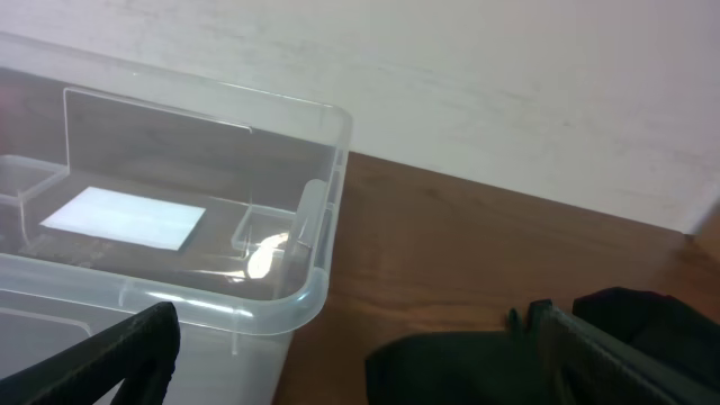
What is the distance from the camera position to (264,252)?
34.2 centimetres

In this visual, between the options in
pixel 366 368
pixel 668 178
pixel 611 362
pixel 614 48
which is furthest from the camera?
pixel 668 178

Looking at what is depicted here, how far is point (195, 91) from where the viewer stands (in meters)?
0.334

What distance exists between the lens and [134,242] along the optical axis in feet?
1.032

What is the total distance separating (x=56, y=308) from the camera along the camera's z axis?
0.141 m

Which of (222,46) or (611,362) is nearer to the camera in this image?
(611,362)

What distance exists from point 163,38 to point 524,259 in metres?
0.600

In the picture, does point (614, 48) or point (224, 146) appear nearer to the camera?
point (224, 146)

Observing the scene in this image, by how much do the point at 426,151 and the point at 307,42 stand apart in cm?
25.0

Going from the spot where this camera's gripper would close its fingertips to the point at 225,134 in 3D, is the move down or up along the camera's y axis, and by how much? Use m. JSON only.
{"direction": "up", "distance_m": 0.099}

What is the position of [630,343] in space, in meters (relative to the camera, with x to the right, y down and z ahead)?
(0.201, 0.105, 0.265)

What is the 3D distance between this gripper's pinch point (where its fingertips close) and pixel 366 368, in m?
0.170

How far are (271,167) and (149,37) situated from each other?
0.360 metres

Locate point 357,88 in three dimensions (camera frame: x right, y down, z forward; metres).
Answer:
(0.001, -0.171, 0.555)

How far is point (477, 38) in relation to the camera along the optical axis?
51.1cm

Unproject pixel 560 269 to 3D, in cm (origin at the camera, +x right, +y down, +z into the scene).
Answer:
(25.4, 8.5, 45.1)

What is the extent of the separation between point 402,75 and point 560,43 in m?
0.224

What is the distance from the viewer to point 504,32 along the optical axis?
50.4 centimetres

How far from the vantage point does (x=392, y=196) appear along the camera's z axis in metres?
0.518

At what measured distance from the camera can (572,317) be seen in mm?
84

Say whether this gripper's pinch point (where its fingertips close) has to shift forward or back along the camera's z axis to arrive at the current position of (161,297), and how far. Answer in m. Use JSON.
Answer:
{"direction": "forward", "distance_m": 0.040}

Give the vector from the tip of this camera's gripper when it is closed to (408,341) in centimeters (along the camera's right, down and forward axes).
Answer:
(3.6, 6.1, 15.5)

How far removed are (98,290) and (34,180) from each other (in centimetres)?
32.7

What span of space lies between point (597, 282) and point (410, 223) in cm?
23.9

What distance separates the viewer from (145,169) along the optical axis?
383mm

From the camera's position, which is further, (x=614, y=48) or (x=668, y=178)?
(x=668, y=178)

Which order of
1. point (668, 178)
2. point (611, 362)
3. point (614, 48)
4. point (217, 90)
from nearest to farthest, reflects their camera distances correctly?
point (611, 362) < point (217, 90) < point (614, 48) < point (668, 178)
